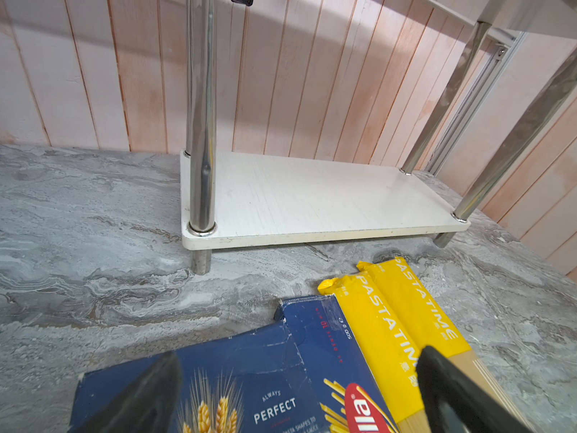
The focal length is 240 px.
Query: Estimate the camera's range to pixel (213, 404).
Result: It's about 5.8 in away.
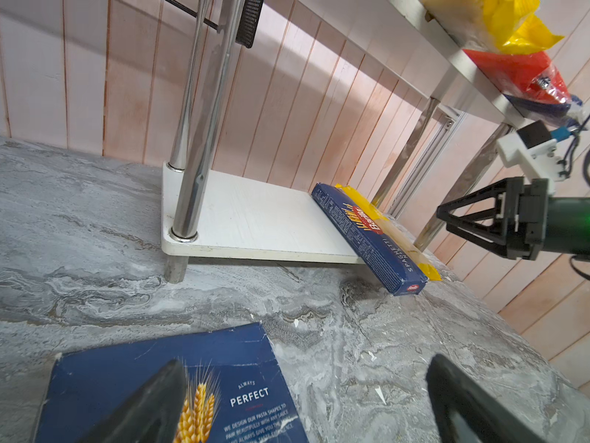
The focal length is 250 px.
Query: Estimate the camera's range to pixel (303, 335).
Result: It's about 12.3 in away.
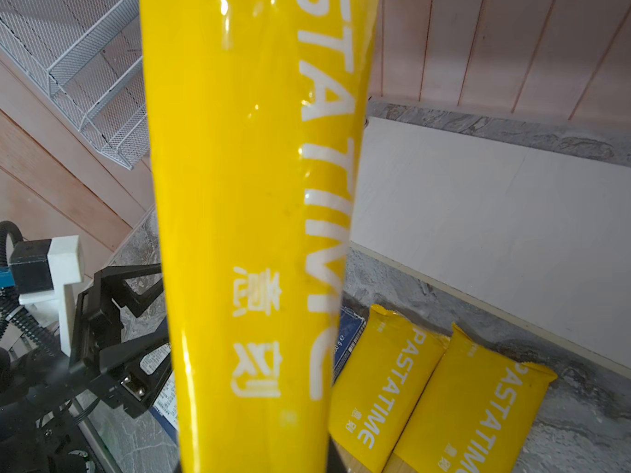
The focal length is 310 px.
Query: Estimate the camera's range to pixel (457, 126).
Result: It's about 22.3 in away.
